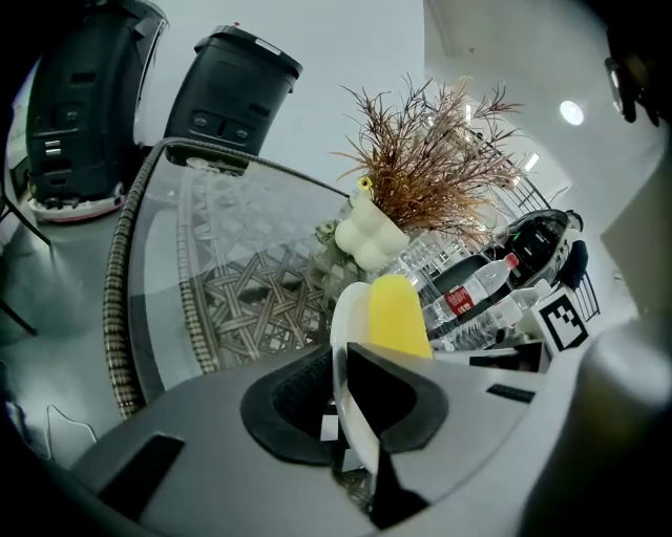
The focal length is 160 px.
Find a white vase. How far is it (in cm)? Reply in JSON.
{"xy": [368, 233], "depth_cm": 20.4}
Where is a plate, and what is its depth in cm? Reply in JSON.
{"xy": [350, 312], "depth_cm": 12.6}
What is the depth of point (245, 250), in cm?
14.0
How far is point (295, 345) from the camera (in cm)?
11.7
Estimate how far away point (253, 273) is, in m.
0.132
